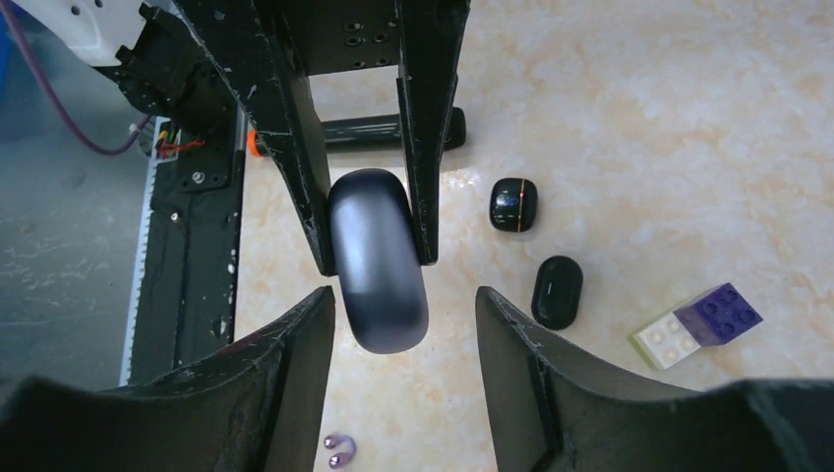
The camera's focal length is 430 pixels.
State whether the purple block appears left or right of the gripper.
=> right
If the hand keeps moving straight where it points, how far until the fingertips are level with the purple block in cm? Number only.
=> 6.6
